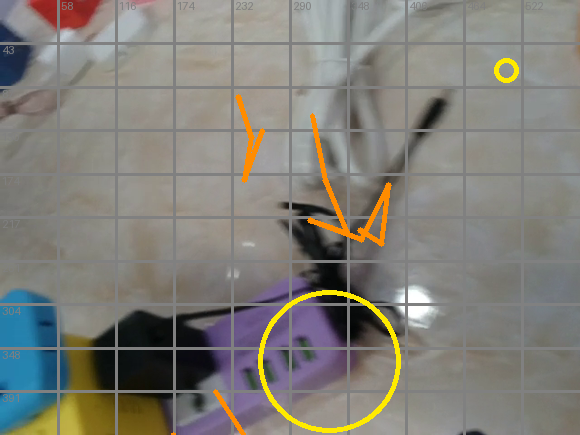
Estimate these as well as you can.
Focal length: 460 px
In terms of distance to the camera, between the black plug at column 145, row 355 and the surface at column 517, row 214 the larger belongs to the surface at column 517, row 214.
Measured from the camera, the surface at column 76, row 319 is 32.0 cm away.
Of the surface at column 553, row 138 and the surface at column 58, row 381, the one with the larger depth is the surface at column 553, row 138.
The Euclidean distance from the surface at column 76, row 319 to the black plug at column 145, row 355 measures 16.6 cm.
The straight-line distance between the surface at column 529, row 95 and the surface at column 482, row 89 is 2.8 cm.
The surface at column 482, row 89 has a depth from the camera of 25.6 cm.
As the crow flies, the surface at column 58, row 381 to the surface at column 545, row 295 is 22.1 cm.
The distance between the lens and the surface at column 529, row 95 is 24.2 cm.
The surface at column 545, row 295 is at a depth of 20.1 cm.
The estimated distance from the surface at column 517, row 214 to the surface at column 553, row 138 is 4.9 cm.
